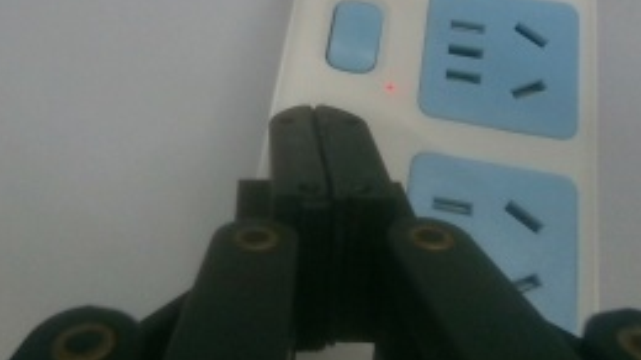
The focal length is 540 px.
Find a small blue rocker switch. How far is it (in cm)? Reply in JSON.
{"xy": [356, 35], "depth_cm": 12.4}
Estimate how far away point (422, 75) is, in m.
0.120
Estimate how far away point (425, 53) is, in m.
0.122
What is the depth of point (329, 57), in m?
0.123
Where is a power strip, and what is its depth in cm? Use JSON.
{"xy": [472, 67], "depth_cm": 12.0}
